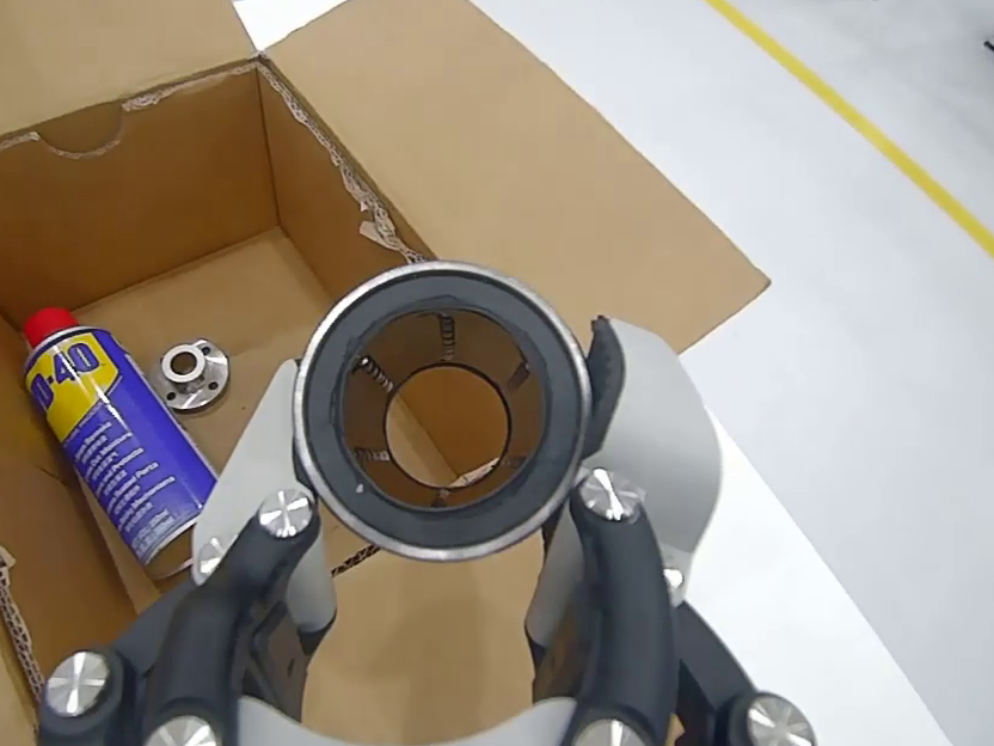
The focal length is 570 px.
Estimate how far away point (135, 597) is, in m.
0.35
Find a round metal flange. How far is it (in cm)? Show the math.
Location: (195, 371)
Endpoints: (190, 342), (201, 408)
Span in pixels = sqrt((201 - 190)**2 + (408 - 342)**2) = 67 px
True span ~ 4.7 cm
Depth = focal length * true span / span in pixels = 570 * 4.7 / 67 = 40.0 cm
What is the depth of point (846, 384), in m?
1.26
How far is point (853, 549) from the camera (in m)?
1.08
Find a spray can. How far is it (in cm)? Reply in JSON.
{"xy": [126, 445], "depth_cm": 32.7}
